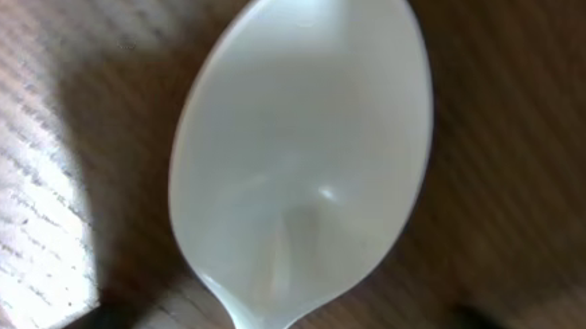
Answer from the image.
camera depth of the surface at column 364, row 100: 6.7 centimetres
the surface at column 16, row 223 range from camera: 8.0 centimetres
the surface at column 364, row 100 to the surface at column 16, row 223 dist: 6.8 centimetres
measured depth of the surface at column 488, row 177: 8.0 centimetres
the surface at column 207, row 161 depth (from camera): 7.2 centimetres
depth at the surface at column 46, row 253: 8.3 centimetres
